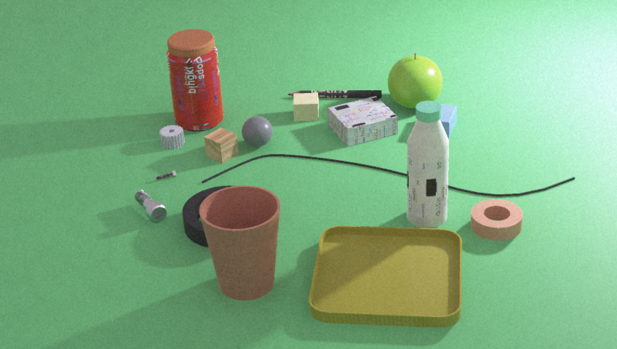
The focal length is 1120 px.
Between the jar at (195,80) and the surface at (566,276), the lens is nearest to the surface at (566,276).
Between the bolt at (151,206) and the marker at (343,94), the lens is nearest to the bolt.
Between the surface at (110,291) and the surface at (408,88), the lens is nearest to the surface at (110,291).
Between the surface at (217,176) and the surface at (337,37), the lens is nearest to the surface at (217,176).
